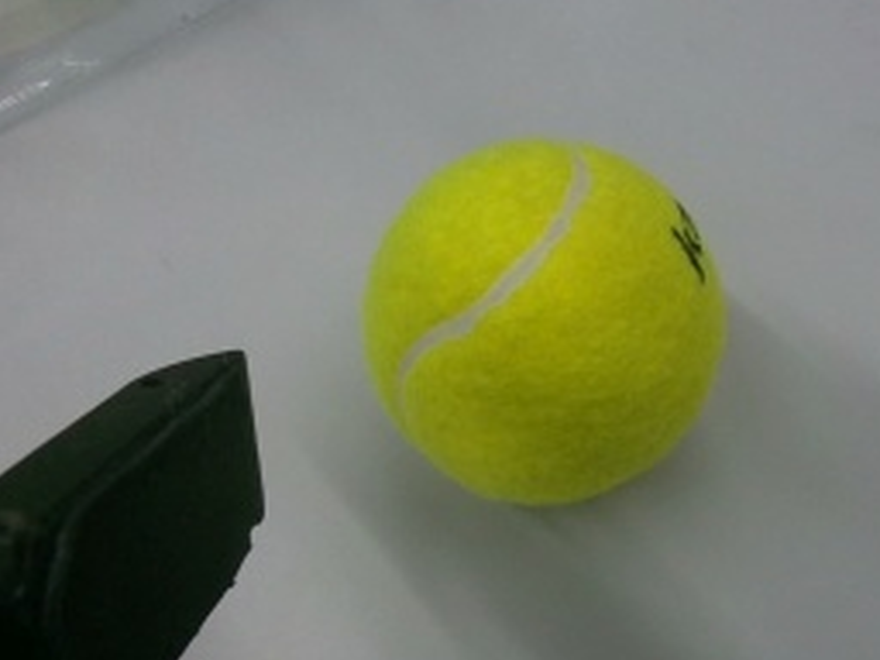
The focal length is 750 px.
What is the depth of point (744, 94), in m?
0.213
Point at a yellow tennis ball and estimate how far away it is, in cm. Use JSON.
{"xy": [544, 297], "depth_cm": 11.0}
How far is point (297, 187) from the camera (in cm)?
20.3
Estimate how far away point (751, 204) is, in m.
0.194
